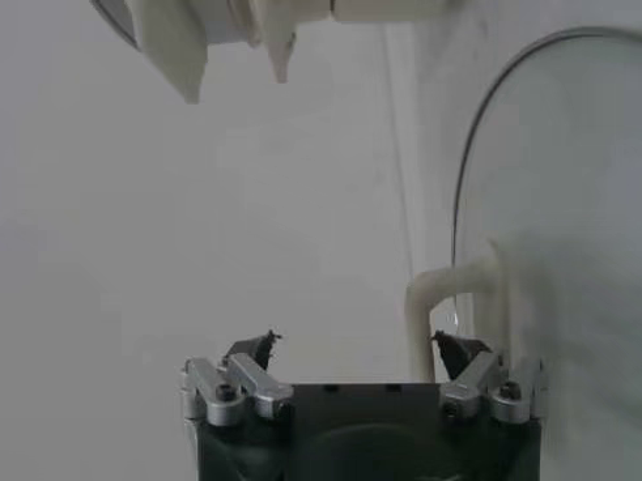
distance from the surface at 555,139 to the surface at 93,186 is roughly 54.4cm
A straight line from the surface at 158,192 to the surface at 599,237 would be 51.6cm long.
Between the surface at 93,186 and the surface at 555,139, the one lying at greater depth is the surface at 93,186.
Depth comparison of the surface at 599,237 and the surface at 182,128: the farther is the surface at 182,128.
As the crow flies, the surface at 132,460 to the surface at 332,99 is 53.9cm.
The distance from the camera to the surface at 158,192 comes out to 56.7cm.
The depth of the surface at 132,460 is 55.9cm.
